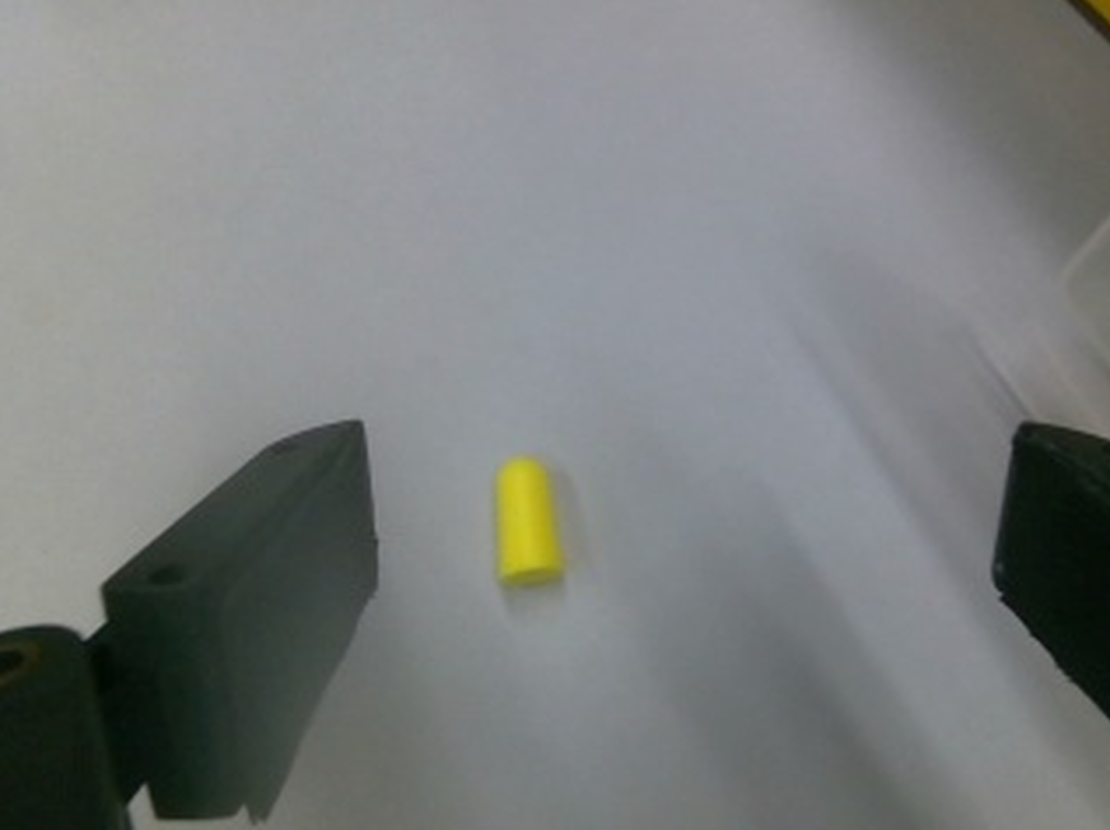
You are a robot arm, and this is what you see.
The actual length of the yellow earplug is close to 24 millimetres.
The yellow earplug is approximately 11 millimetres in width.
The scene depth at the yellow earplug is 144 millimetres.
